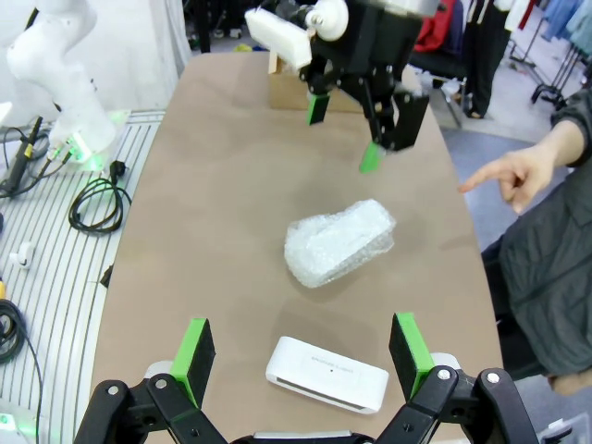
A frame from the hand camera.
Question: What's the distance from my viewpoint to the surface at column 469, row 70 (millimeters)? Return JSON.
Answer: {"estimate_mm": 1967}

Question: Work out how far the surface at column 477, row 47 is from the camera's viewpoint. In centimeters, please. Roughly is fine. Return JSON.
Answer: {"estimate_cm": 181}

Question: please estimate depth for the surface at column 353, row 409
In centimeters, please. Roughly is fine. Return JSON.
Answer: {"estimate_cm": 35}

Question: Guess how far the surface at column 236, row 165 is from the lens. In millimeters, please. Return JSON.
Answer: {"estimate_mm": 591}

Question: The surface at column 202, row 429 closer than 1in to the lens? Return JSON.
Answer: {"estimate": false}

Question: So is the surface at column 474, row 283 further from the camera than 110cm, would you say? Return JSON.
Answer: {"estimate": false}

